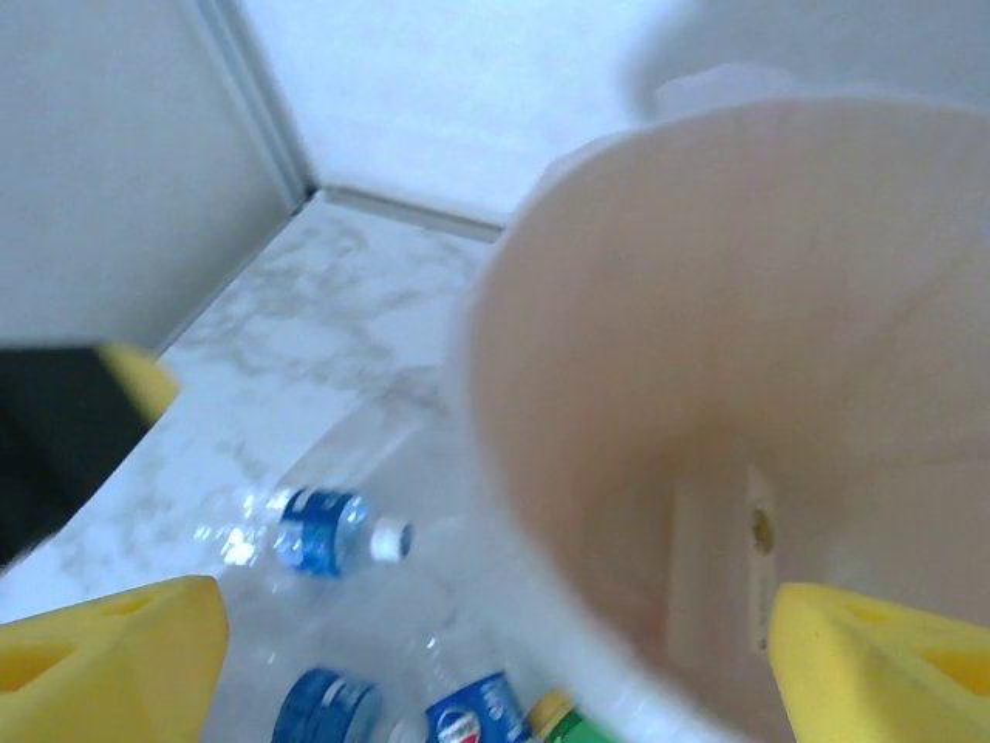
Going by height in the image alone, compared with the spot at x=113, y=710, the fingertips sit higher.
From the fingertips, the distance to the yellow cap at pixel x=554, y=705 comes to 32.4 centimeters.
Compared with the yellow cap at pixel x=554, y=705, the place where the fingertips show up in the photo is higher.
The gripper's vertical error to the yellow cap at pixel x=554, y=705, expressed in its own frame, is 26.5 centimeters down.
